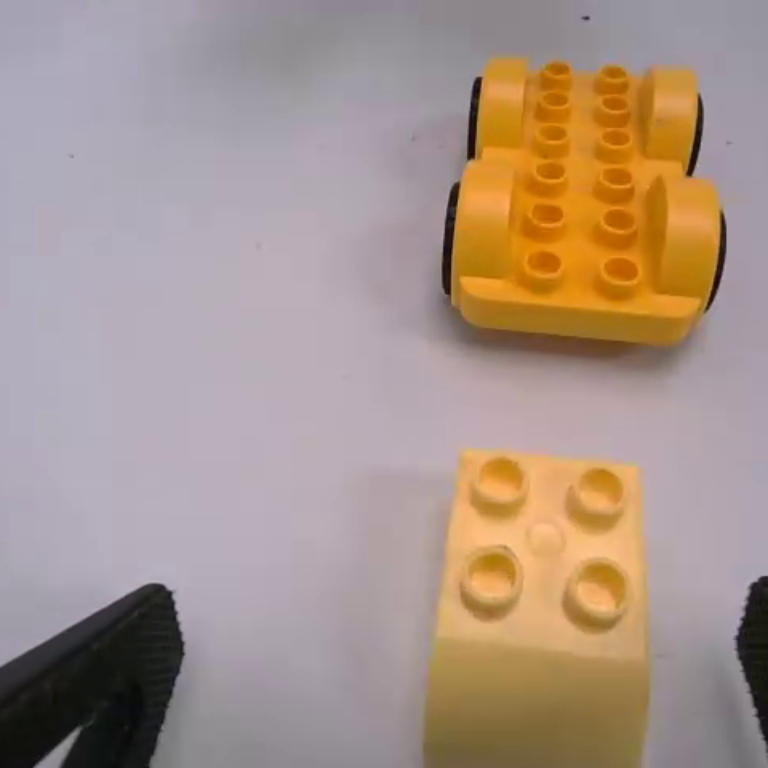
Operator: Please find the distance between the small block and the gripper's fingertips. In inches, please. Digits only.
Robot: 0.5
